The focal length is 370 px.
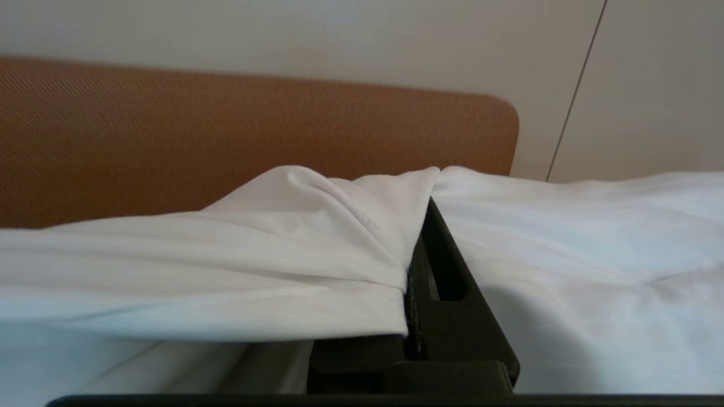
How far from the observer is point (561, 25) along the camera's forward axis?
348 mm
